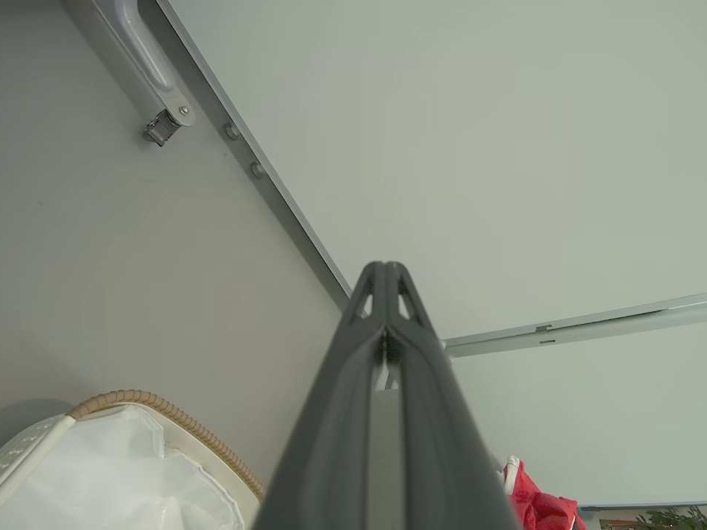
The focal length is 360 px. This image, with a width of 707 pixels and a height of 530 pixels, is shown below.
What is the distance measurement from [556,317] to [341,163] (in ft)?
1.942

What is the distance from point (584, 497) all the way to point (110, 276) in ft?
5.403

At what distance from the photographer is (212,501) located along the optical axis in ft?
1.452

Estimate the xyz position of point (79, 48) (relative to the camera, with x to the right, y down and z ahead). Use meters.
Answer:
(-0.401, -0.317, 0.518)

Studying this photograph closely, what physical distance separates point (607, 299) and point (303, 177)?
692 millimetres

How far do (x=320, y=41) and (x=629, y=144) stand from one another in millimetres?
521

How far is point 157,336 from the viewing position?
531mm

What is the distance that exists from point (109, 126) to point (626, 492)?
5.901ft

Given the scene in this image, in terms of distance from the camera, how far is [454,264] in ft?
2.523

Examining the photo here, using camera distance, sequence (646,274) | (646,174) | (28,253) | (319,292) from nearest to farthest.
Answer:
1. (28,253)
2. (646,174)
3. (646,274)
4. (319,292)

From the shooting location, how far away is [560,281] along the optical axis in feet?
2.414

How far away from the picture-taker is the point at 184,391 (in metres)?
0.547

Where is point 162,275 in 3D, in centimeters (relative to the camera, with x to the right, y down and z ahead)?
(-28.7, 1.6, 55.8)

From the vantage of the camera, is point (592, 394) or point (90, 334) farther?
point (592, 394)

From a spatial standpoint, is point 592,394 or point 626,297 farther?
point 592,394

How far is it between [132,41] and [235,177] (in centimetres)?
28.6

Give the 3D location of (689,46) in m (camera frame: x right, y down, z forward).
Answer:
(0.462, -0.300, 0.436)

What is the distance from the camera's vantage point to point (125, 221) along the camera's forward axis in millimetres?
526

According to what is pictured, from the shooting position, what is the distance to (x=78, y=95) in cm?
50.4

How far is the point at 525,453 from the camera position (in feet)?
3.823

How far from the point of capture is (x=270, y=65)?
60.1cm

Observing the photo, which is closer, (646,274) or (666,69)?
(666,69)

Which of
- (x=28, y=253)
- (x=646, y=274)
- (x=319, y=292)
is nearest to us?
(x=28, y=253)
